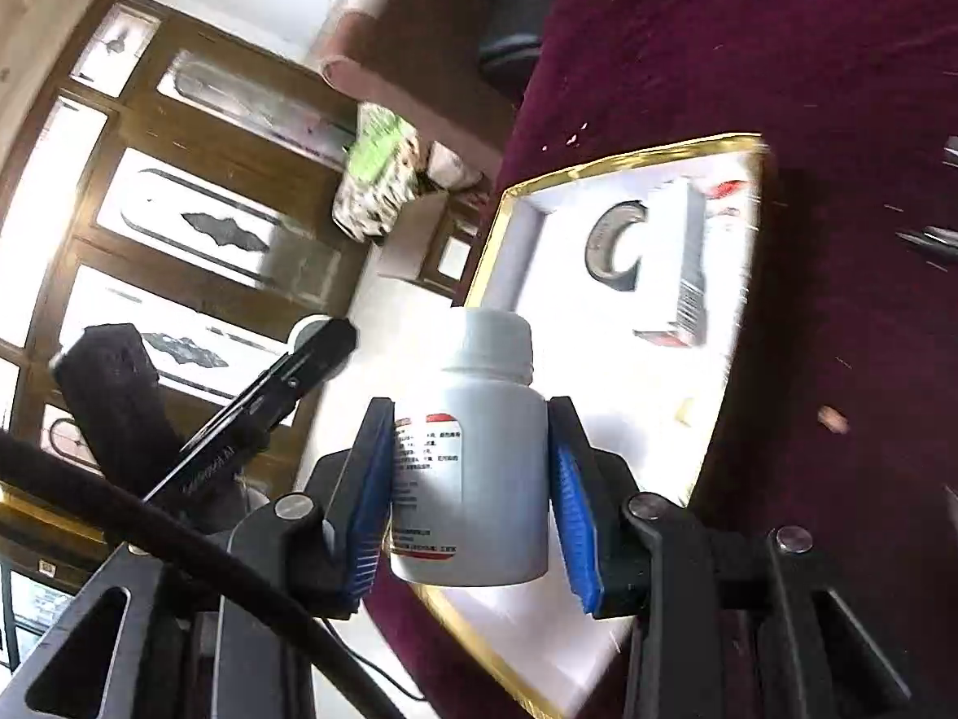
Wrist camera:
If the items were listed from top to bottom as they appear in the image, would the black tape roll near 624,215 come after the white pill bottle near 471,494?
No.
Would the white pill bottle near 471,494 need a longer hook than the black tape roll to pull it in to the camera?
No.
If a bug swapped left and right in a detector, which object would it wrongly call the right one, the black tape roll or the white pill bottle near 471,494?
The white pill bottle.
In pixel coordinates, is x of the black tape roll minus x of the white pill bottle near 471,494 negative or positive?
Positive.
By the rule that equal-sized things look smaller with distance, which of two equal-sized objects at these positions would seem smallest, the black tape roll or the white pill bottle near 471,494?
The black tape roll.
